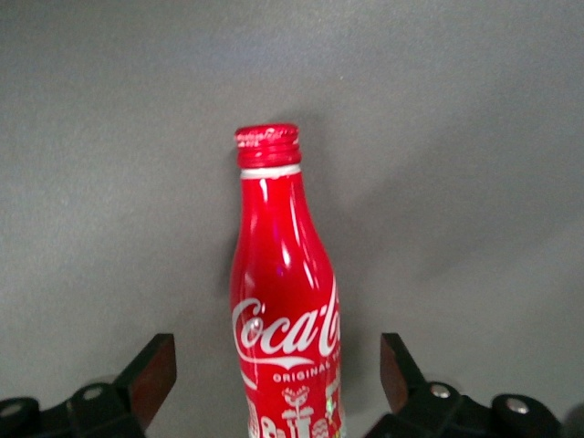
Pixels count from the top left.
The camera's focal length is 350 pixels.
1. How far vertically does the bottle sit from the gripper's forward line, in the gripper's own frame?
0.022 m up.
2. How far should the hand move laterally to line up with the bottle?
0.005 m to the right.
